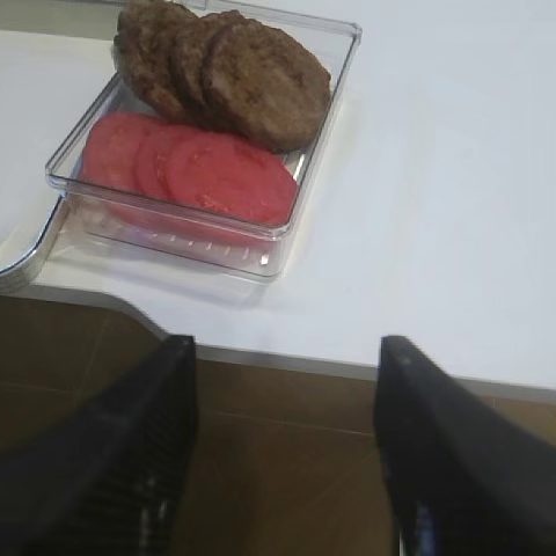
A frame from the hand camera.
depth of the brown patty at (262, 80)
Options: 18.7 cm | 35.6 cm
35.6 cm
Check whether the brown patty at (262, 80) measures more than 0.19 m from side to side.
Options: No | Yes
No
